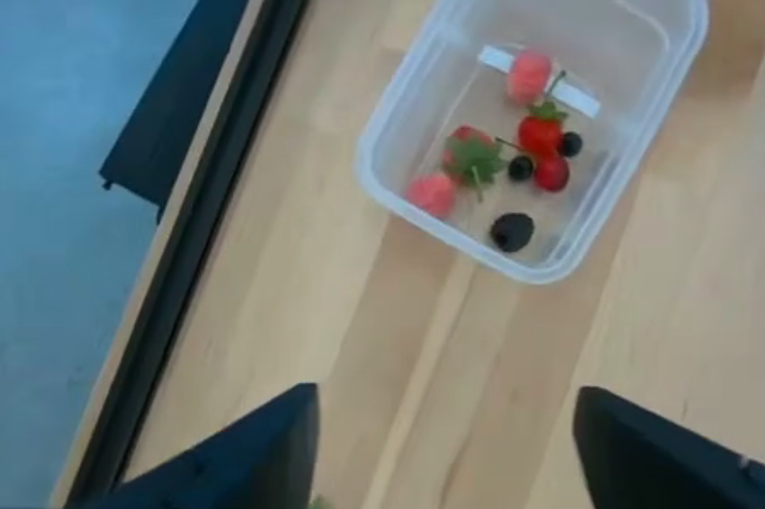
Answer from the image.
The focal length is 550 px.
In the picture, would the red berry near 551,176 be moved right or left to get to the pink berry near 433,188? Answer: left
Is the gripper's fingertip position past the small dark berry near 513,228 after moving 7.1 inches forward? Answer: No
In the frame, are the gripper jaws left or right of the small dark berry near 513,228? Answer: left
